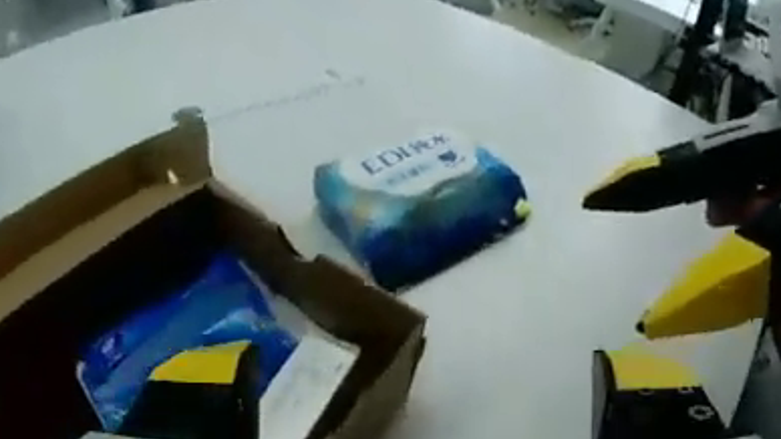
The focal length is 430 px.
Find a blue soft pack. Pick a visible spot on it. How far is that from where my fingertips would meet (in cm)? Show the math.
Where the fingertips would meet: pixel (406, 338), depth ≈ 12.4 cm
Blue soft pack: pixel (417, 204), depth ≈ 29.0 cm
Forward = object depth − fingertip depth = 29.0 − 12.4 = 16.6 cm
Right of the fingertips ≈ 0.4 cm
Down from the fingertips ≈ -3.0 cm
Distance = √(forward² + right² + down²) = √(16.6² + 0.4² + (-3.0)²) = 16.9 cm
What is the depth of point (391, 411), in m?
0.210
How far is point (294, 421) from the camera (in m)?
0.155
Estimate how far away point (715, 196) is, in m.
0.184
